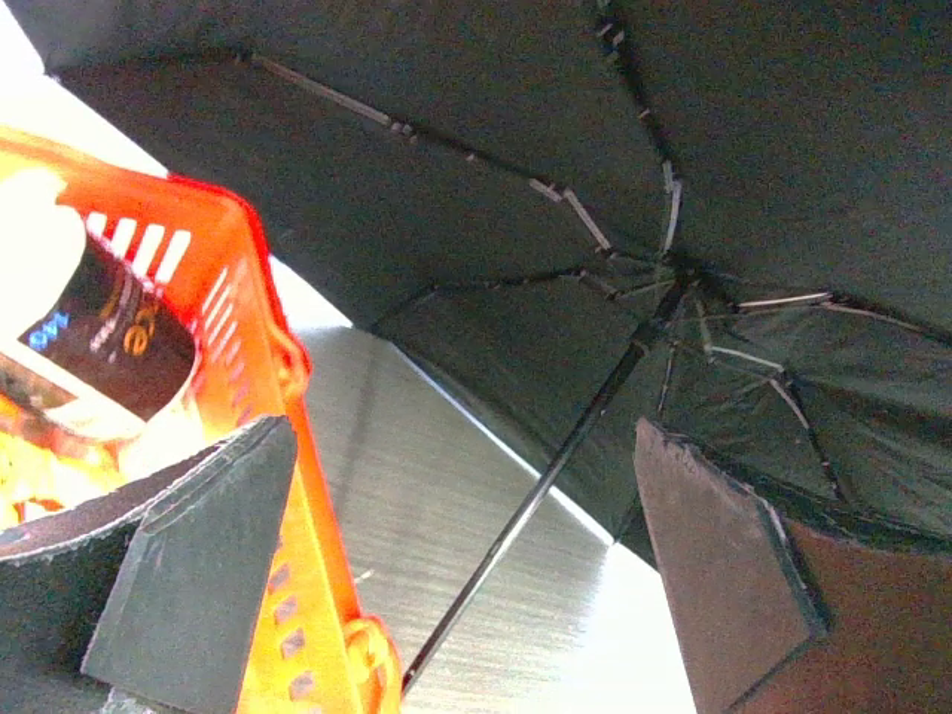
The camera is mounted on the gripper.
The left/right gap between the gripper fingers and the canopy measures 5.0 centimetres right.
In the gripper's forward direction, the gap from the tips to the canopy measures 32.9 centimetres.
